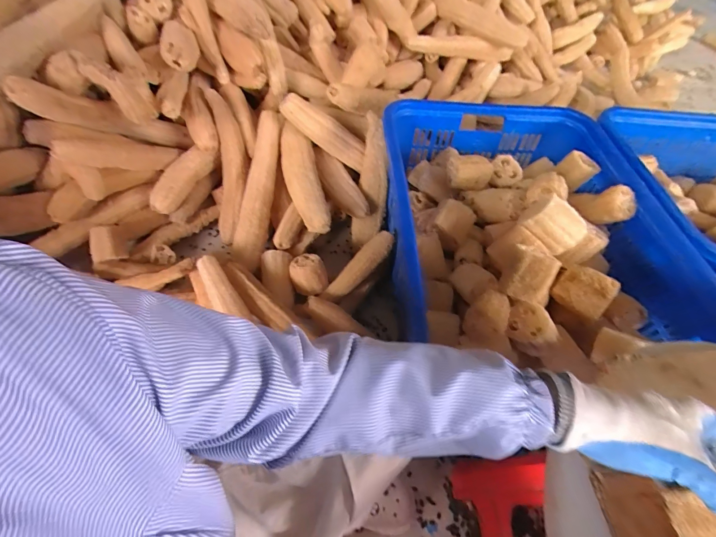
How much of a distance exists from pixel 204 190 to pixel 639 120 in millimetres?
1350

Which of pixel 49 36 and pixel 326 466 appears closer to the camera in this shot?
pixel 326 466

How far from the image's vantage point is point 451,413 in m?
0.282

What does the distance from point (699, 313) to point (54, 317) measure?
38.06 inches

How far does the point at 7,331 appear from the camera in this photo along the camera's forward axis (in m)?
0.155

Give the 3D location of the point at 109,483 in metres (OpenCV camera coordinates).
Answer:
(-0.133, 0.115, 0.189)

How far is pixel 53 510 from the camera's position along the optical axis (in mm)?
170

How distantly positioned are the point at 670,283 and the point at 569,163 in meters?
0.365

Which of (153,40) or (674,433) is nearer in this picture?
(674,433)

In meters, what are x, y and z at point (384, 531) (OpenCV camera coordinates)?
(0.052, 0.517, 0.696)

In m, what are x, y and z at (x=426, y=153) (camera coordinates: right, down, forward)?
(0.214, -0.361, 1.110)

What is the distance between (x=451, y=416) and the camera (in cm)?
28.2

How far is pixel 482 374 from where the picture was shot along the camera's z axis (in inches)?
11.12

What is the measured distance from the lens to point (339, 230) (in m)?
1.203

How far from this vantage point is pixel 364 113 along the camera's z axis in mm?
1086

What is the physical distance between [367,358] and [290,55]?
130.0 centimetres

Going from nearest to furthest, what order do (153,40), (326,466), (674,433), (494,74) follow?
(674,433)
(326,466)
(153,40)
(494,74)

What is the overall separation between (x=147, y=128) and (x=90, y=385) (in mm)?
1174

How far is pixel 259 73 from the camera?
3.518 feet

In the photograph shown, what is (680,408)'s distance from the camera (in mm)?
285

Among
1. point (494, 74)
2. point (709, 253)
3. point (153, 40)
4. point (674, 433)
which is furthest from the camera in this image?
point (494, 74)

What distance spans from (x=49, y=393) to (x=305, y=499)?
0.932 ft

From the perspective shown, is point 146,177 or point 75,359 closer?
point 75,359
